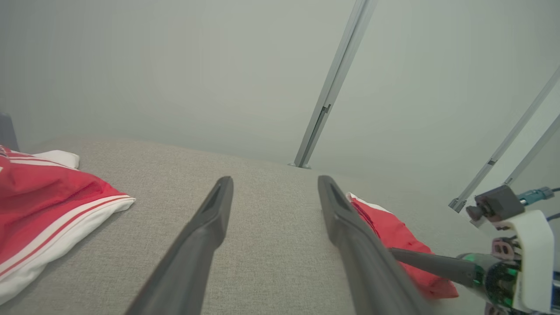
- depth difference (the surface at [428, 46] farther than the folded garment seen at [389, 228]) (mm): 409
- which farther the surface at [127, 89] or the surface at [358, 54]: surface at [358, 54]
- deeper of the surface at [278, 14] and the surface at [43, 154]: surface at [278, 14]
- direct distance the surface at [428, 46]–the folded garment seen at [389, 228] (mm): 742
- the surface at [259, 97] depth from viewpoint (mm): 731
